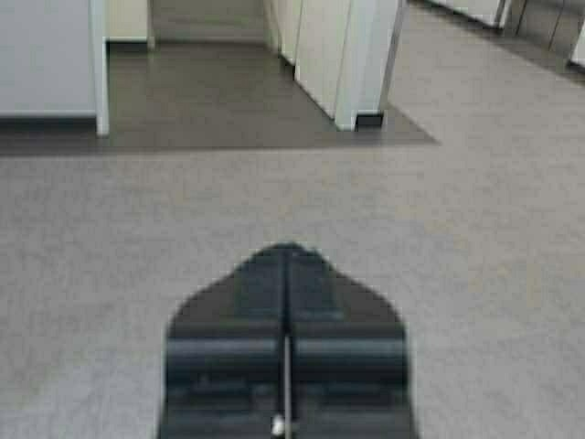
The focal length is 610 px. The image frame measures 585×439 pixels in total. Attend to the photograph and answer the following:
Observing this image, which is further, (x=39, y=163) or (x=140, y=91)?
(x=140, y=91)

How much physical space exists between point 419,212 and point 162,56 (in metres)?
2.38

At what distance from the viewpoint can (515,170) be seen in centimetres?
305.7

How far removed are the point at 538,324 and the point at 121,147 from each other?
191.0cm

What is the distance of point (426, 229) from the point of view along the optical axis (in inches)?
95.37

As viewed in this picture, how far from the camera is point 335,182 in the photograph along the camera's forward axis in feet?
8.87

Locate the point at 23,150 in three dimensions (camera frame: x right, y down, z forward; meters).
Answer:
(-1.180, -0.372, 2.649)

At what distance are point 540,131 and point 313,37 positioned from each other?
1.47 metres

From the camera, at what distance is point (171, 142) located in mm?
2897

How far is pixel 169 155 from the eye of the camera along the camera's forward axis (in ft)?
9.07

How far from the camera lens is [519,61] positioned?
17.016 ft

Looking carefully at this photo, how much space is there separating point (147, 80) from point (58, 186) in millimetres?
1407

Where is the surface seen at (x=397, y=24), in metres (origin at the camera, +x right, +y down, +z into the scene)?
(0.512, -1.046, 3.000)

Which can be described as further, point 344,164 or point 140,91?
point 140,91

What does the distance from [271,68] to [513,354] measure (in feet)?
9.48

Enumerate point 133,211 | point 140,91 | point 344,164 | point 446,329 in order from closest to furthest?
point 446,329 → point 133,211 → point 344,164 → point 140,91

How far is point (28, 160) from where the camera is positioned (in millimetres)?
2569

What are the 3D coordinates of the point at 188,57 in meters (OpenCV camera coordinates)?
(-0.714, -1.218, 4.139)

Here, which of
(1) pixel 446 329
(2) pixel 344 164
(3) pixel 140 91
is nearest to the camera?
(1) pixel 446 329

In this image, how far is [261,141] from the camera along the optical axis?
9.922 feet

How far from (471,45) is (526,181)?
3.02m

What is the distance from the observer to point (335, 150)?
9.911ft

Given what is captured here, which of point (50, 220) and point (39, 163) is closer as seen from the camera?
point (50, 220)
